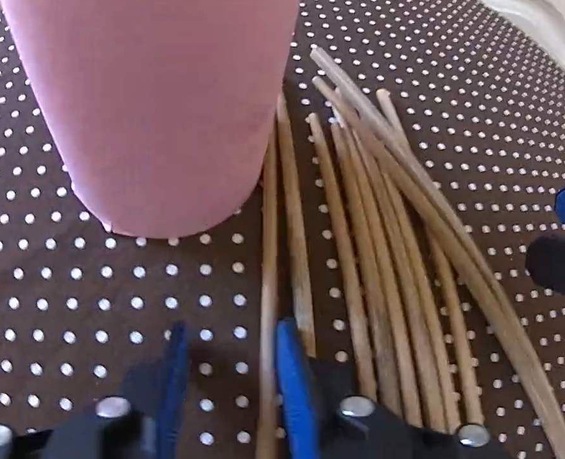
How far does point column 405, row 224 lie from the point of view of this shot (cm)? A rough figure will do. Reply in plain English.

It's about 16 cm away.

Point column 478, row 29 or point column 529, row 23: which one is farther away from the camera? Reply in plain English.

point column 529, row 23

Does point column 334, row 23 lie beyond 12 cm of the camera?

yes

